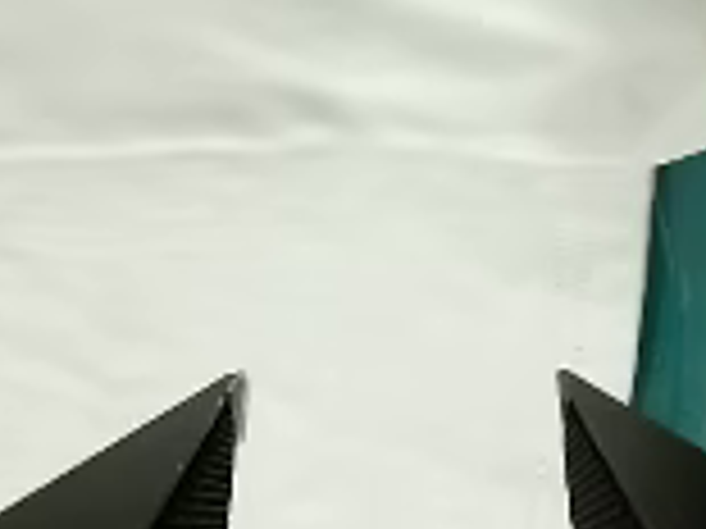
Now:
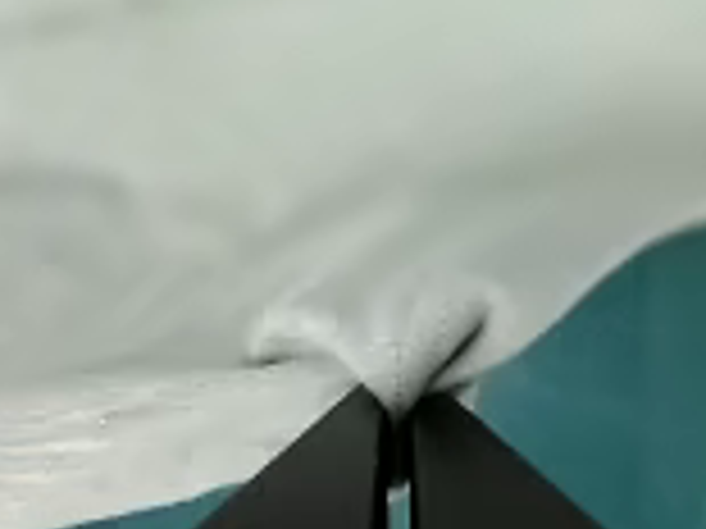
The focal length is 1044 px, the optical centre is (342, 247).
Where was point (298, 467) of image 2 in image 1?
on the gripper
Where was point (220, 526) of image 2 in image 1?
on the gripper
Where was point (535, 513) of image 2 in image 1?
on the gripper
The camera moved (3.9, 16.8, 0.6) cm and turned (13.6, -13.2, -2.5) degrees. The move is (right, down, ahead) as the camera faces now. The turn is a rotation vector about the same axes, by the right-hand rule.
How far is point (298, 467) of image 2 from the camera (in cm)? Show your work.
In image 1: it moves with the camera, so can't triangulate
Estimated depth ~ 12.8 cm
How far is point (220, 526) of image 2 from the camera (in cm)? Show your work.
In image 1: it moves with the camera, so can't triangulate
Estimated depth ~ 11.2 cm
